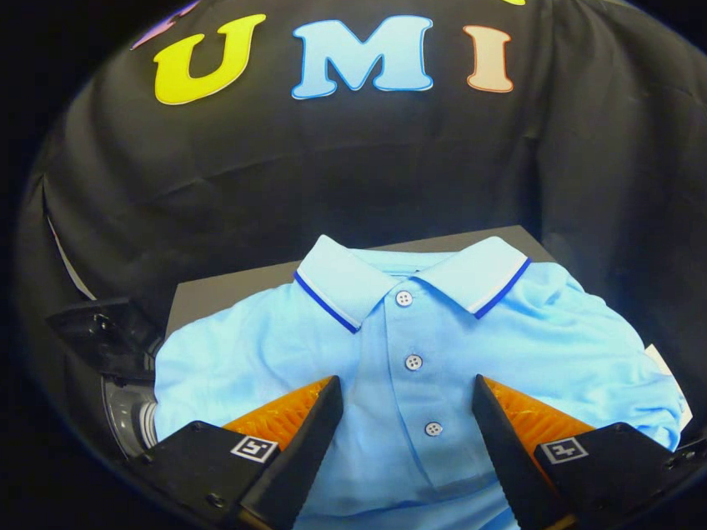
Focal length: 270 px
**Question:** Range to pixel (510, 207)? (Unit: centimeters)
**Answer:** The estimated depth of pixel (510, 207) from the camera is 84.1 centimetres.

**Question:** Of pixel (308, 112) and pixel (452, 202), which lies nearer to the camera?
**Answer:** Weighing pixel (308, 112) against pixel (452, 202) for camera distance, the nearer is pixel (308, 112).

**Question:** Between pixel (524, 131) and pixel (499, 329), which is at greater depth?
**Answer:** Between pixel (524, 131) and pixel (499, 329), the more distant from the lens is pixel (524, 131).

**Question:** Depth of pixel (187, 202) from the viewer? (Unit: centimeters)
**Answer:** The distance from the camera to pixel (187, 202) comes out to 65.3 centimetres.

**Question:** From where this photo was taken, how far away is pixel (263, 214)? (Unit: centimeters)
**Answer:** Pixel (263, 214) lies at roughly 74.1 centimetres from the camera.

